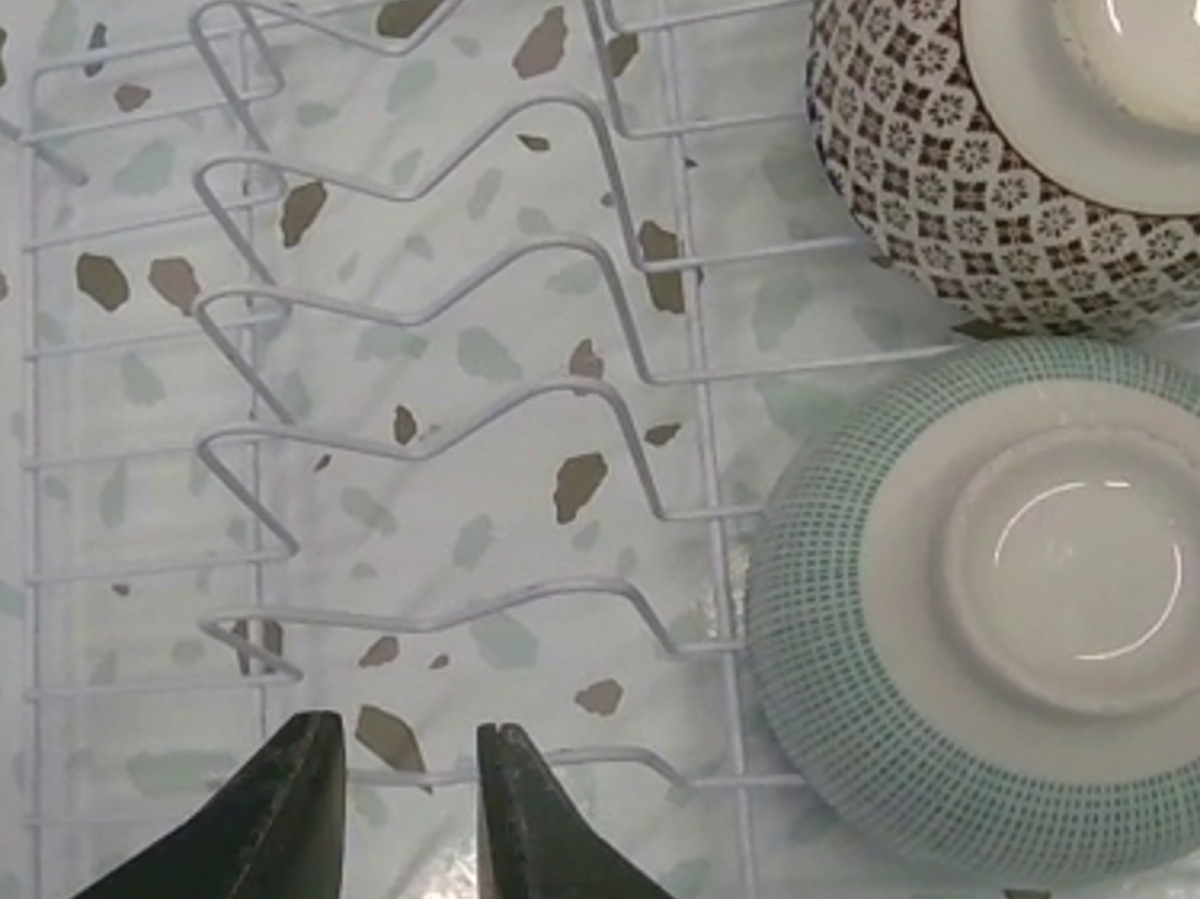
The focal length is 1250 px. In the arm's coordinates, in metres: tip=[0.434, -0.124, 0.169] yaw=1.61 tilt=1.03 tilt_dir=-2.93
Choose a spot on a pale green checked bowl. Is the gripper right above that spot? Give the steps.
Pale green checked bowl: pixel (1051, 609)
Spot straight below the gripper: (612, 748)
Offset right in the image ≈ 0.086 m
Offset up in the image ≈ 0.022 m
Image right, in the arm's axes = (cos(yaw), sin(yaw)) = (cos(1.61), sin(1.61)) = (-0.039, 0.999)
Image up, in the arm's axes = (-sin(yaw), cos(yaw)) = (-0.999, -0.039)
Move = offset right × image right + offset up × image up = 0.086 × (-0.039, 0.999) + 0.022 × (-0.999, -0.039) = (-0.025, 0.085) m
Goal = tip + move = (0.434, -0.124) + (-0.025, 0.085) = (0.409, -0.039) m
Length of the move = √((-0.025)² + 0.085²) = 0.089 m
Lined up (within 0.02 m)? 0.089 ≥ 0.02, so no
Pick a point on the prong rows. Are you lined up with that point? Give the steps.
Prong rows: pixel (420, 452)
Spot straight below the gripper: (612, 748)
Offset right in the image ≈ -0.046 m
Offset up in the image ≈ 0.073 m
Image right, in the arm's axes = (cos(yaw), sin(yaw)) = (cos(1.61), sin(1.61)) = (-0.039, 0.999)
Image up, in the arm's axes = (-sin(yaw), cos(yaw)) = (-0.999, -0.039)
Move = offset right × image right + offset up × image up = -0.046 × (-0.039, 0.999) + 0.073 × (-0.999, -0.039) = (-0.071, -0.049) m
Goal = tip + move = (0.434, -0.124) + (-0.071, -0.049) = (0.363, -0.173) m
Length of the move = √((-0.071)² + (-0.049)²) = 0.086 m
Lined up (within 0.02 m)? 0.086 ≥ 0.02, so no
